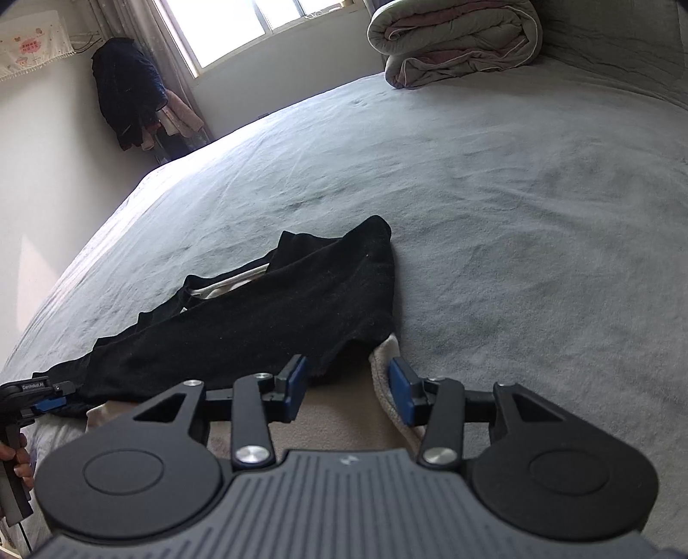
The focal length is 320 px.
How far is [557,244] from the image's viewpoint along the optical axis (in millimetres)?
215

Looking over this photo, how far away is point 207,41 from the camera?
6.102 ft

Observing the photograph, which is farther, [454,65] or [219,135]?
[219,135]

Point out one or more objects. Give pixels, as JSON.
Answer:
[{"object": "bright window", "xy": [241, 25]}, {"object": "cream fleecy cloth", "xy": [387, 395]}]

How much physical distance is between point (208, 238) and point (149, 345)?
0.706 feet

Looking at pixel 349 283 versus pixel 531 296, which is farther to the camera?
pixel 349 283

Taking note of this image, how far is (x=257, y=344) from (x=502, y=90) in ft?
2.113

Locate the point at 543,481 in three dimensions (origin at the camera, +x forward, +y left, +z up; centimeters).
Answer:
(4.2, -3.6, -3.6)

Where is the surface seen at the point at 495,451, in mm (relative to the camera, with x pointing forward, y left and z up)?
(54, -30, -34)

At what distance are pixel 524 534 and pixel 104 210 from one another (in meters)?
2.513

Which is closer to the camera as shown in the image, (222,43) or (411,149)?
(411,149)

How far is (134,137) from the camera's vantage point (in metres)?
1.877

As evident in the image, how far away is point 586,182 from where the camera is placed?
0.246m

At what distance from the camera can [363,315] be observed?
214 millimetres

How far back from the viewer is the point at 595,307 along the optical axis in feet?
0.544

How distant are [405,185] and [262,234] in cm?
19.4

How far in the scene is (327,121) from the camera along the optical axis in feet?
2.467

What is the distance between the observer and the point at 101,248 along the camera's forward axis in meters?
0.890
